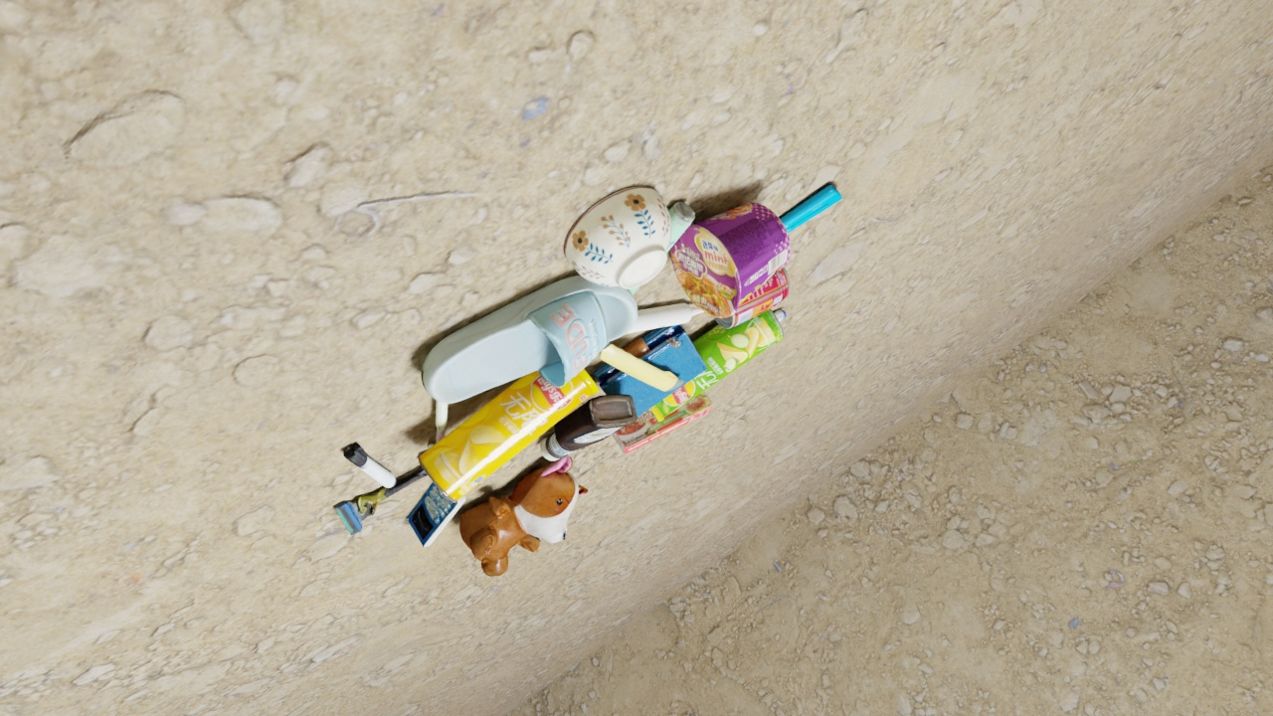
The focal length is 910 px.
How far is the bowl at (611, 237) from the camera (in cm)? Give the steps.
Opposite edges: (565, 238), (670, 238)
Physical span across the line of sight ≈ 10.5 cm
Apparent span = 670 − 565 = 105 px
Depth = focal length × physical span ÷ apparent span = 910 × 10.5 ÷ 105 = 91.0 cm
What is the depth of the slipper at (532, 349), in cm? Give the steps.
Opposite edges: (425, 390), (624, 290)
Physical span across the line of sight ≈ 23.2 cm
Apparent span = √((624 − 425)² + (390 − 290)²) = 223 px
Depth = focal length × physical span ÷ apparent span = 910 × 23.2 ÷ 223 = 94.7 cm
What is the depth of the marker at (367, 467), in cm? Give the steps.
Opposite edges: (346, 446), (394, 485)
Physical span across the line of sight ≈ 7.2 cm
Apparent span = √((394 − 346)² + (485 − 446)²) = 62 px
Depth = focal length × physical span ÷ apparent span = 910 × 7.2 ÷ 62 = 105.7 cm
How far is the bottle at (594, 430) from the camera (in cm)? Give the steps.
Opposite edges: (542, 447), (633, 401)
Physical span across the line of sight ≈ 13.6 cm
Apparent span = √((633 − 542)² + (447 − 401)²) = 102 px
Depth = focal length × physical span ÷ apparent span = 910 × 13.6 ÷ 102 = 121.3 cm
